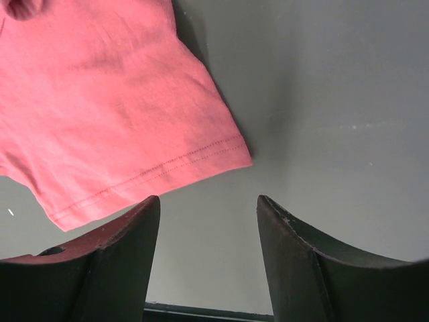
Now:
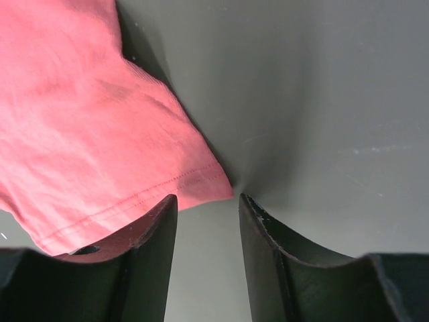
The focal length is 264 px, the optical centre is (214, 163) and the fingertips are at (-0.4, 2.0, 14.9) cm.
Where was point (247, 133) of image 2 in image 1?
[269, 110]
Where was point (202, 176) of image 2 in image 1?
[226, 146]
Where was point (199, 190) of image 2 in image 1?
[221, 160]
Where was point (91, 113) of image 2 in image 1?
[131, 88]
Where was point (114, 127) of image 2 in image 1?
[151, 101]
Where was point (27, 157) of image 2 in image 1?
[57, 128]
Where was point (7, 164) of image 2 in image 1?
[33, 136]
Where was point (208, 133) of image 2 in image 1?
[235, 108]
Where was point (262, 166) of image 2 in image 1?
[279, 137]
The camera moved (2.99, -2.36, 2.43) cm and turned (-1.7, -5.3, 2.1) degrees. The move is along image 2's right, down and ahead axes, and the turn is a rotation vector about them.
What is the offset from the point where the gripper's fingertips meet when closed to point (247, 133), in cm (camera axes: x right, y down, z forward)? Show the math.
Match in image 1: (269, 110)
Lens distortion: small
Corrected for the turn = (269, 110) rotated by (1.7, 5.3, -2.1) degrees = (293, 98)
Disparity in x = 293 - 247 = 46 px
Pixels from centre = 293 - 214 = 79 px
Depth = (focal length * move right - pixels from centre * move ahead) / disparity = (264 * 2.99 - 79 * 2.43) / 46 = (789.36 - 191.97) / 46 = 597.39 / 46 = 13.0 cm
Right of the camera = (x - centre x) * depth / focal length = (247 - 214) * 13.0 / 264 = 1.6 cm
Down from the camera = (y - centre y) * depth / focal length = (133 - 163) * 13.0 / 264 = -1.5 cm
From the fingertips = (right, down, depth) - fingertips = (1.6, -1.5, 13.0) - (-0.4, 2.0, 14.9) = (2.0, -3.5, -1.9) cm
Would the fingertips close on that exact spot? no
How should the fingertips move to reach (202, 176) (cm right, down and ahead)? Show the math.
Match in image 1: (226, 146)
Lens distortion: small
Corrected for the turn = (226, 146) rotated by (1.7, 5.3, -2.1) degrees = (250, 137)
Disparity in x = 250 - 202 = 48 px
Pixels from centre = 250 - 214 = 36 px
Depth = (focal length * move right - pixels from centre * move ahead) / disparity = (264 * 2.99 - 36 * 2.43) / 48 = (789.36 - 87.48) / 48 = 701.88 / 48 = 14.6 cm
Right of the camera = (x - centre x) * depth / focal length = (202 - 214) * 14.6 / 264 = -0.7 cm
Down from the camera = (y - centre y) * depth / focal length = (176 - 163) * 14.6 / 264 = 0.7 cm
From the fingertips = (right, down, depth) - fingertips = (-0.7, 0.7, 14.6) - (-0.4, 2.0, 14.9) = (-0.3, -1.3, -0.3) cm
Would the fingertips close on that exact spot? maybe
